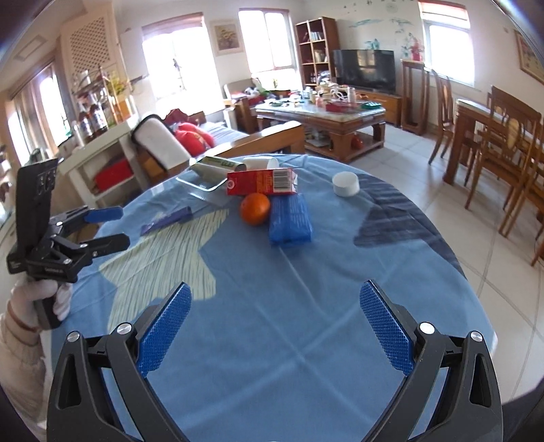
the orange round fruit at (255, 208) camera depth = 24.6 centimeters
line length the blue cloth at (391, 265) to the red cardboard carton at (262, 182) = 17.5 centimeters
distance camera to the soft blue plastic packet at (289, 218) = 22.7 centimeters
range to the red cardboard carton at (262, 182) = 25.4 centimeters
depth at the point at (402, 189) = 144.8 centimeters
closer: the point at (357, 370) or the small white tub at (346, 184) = The point at (357, 370)
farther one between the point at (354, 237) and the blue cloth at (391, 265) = The point at (354, 237)
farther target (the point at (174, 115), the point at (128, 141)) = The point at (174, 115)
